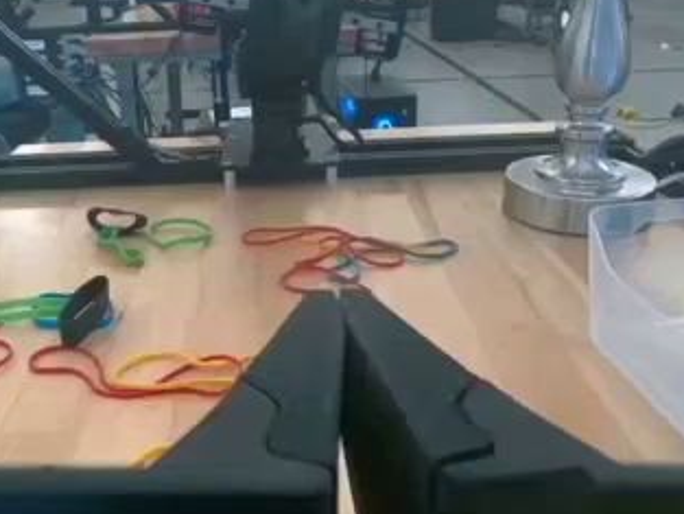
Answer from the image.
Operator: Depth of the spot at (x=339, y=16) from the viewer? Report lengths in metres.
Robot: approximately 0.564 metres
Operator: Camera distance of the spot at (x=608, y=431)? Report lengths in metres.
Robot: approximately 0.386 metres
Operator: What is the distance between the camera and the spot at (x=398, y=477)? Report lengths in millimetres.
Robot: approximately 77 millimetres
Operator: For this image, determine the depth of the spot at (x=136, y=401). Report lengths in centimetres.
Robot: approximately 40.1 centimetres
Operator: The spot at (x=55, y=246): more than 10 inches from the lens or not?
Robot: yes
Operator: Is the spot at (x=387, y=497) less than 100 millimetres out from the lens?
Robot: yes
